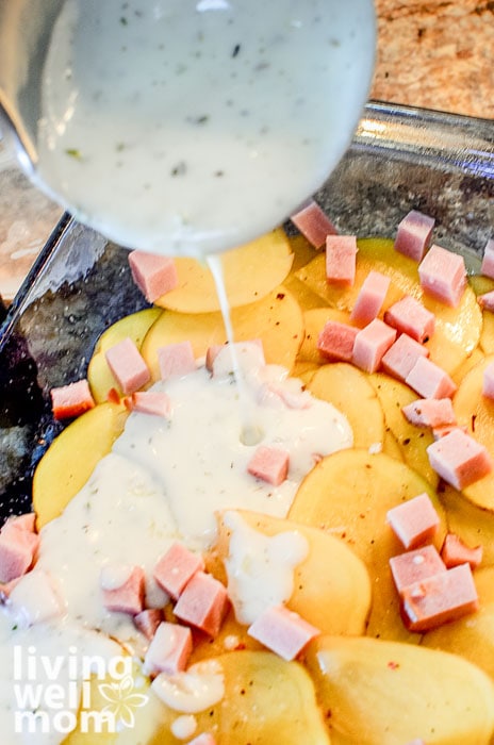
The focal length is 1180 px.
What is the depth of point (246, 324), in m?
0.34
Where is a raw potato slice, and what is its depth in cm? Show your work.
Pixel: (363, 519)
Opposite edges: (342, 451), (404, 639)
Size in the image = √((404 - 342)² + (639 - 451)²) = 198 px
Real size ≈ 5.1 cm
Distance from the camera = focal length · real size / size in the image = 1180 · 5.1 / 198 = 30.4 cm
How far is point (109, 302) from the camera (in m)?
0.36
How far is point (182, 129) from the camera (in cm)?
25.3
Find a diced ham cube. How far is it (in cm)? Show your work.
Pixel: (439, 599)
Opposite edges: (404, 616), (473, 582)
Size in the image = √((473 - 404)² + (616 - 582)²) = 77 px
Real size ≈ 1.8 cm
Distance from the camera = focal length · real size / size in the image = 1180 · 1.8 / 77 = 27.6 cm
